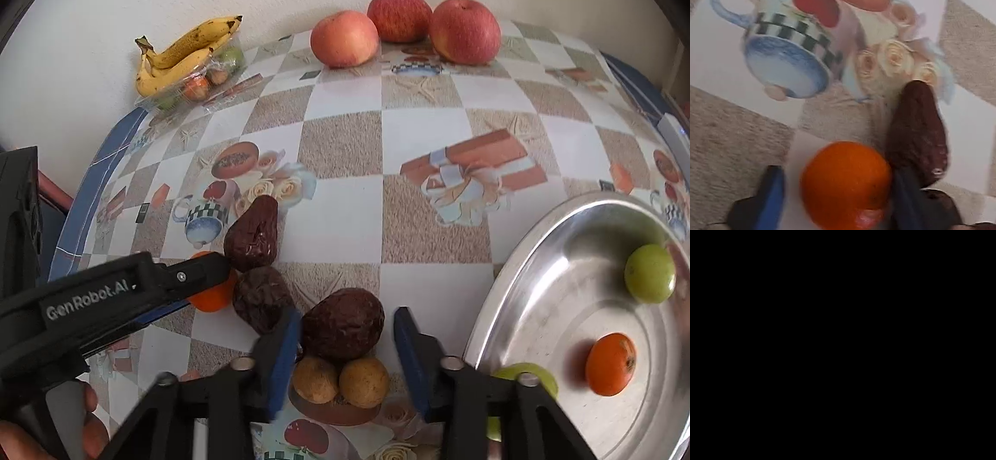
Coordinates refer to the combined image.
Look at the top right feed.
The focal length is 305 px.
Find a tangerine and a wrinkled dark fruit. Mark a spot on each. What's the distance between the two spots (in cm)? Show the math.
Tangerine: pixel (845, 188), depth ≈ 10.9 cm
Wrinkled dark fruit: pixel (918, 136), depth ≈ 12.8 cm
Difference in the image plane ≈ 3.6 cm
Depth difference = 12.8 - 10.9 = 1.9 cm
Straight-line distance = sqrt(difference in the image plane^2 + depth difference^2) = sqrt(3.6^2 + 1.9^2) = 4.1 cm
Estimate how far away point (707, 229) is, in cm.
7.8
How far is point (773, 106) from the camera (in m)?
0.135
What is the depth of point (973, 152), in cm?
17.8
